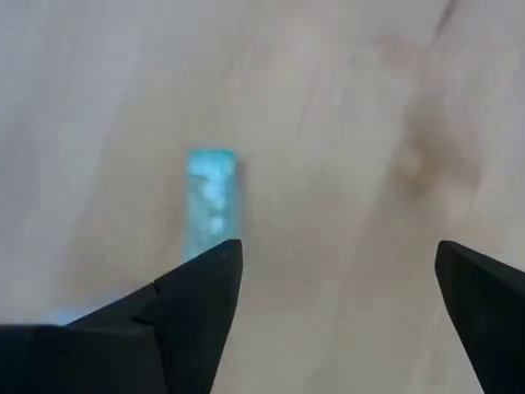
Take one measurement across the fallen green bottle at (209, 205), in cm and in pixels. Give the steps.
Real size ≈ 2.8 cm
Opposite edges: (186, 205), (241, 205)
Apparent size = 241 − 186 = 55 px
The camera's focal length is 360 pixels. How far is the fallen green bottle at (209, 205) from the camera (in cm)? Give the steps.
Depth = focal length × real size ÷ apparent size = 360 × 2.8 ÷ 55 = 18.3 cm
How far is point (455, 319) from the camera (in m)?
0.095
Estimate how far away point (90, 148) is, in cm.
18.5
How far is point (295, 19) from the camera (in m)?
0.182
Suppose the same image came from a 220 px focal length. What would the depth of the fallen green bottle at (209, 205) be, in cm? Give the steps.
Depth = focal length × real size ÷ apparent size = 220 × 2.8 ÷ 55 = 11.2 cm
